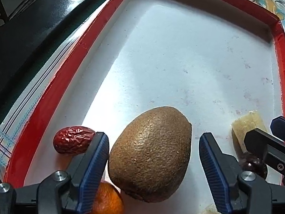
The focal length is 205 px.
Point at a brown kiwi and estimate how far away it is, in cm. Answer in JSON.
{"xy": [151, 154], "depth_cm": 10.2}
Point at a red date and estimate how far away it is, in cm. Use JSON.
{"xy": [72, 139], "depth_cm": 12.1}
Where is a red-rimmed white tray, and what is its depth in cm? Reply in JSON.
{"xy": [282, 45], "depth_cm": 21.7}
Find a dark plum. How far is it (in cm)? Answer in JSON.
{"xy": [254, 163], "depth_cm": 13.2}
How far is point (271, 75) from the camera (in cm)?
21.4
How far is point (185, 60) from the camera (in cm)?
19.6
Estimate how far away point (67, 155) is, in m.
0.128
